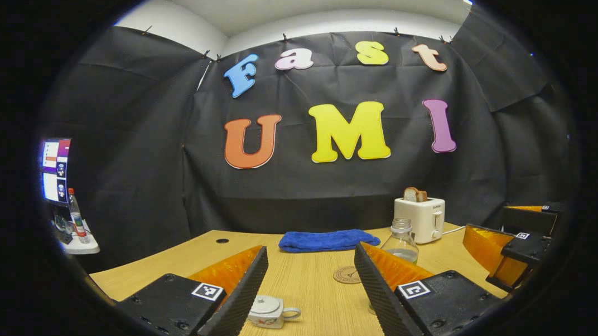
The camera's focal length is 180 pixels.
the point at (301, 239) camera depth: 56.9 cm
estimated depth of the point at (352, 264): 38.6 cm
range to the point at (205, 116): 88.8 cm
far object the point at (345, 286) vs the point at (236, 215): the point at (236, 215)
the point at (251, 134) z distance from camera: 82.4 cm
